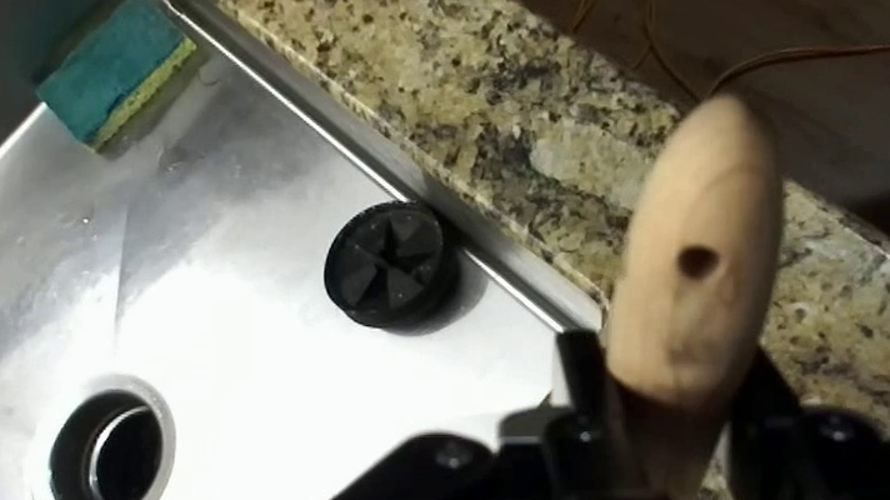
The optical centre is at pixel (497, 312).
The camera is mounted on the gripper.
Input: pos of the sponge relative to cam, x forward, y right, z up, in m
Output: (0.684, -0.283, 0.184)
